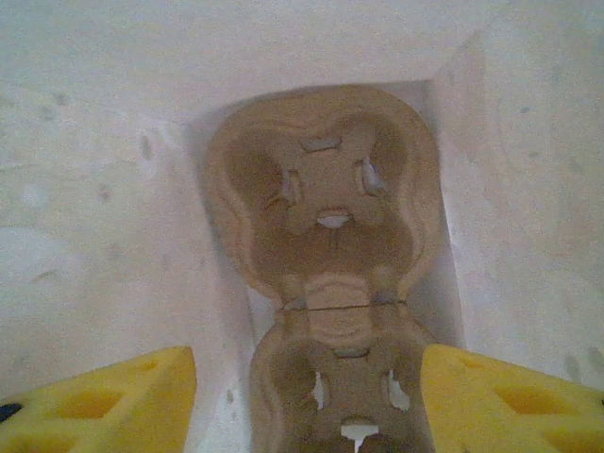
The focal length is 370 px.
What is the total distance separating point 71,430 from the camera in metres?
0.057

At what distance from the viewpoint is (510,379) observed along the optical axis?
0.071 m

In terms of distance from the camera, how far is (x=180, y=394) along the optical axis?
84 millimetres

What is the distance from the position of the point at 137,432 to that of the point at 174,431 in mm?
19

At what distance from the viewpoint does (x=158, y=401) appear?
7.2 centimetres

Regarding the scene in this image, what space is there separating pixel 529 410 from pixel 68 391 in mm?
88

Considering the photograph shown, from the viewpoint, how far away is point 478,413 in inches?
2.55

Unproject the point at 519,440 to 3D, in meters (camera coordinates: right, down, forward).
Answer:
(0.032, 0.032, 0.054)

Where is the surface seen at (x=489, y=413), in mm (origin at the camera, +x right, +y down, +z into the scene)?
(31, 32, 61)

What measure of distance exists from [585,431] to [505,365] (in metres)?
0.019

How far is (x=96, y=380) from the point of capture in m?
0.072

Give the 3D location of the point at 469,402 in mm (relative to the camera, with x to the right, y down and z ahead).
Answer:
(30, 33, 68)

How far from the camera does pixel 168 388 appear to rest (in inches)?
3.03

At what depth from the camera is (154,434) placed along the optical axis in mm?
71

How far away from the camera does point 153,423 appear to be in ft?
0.230
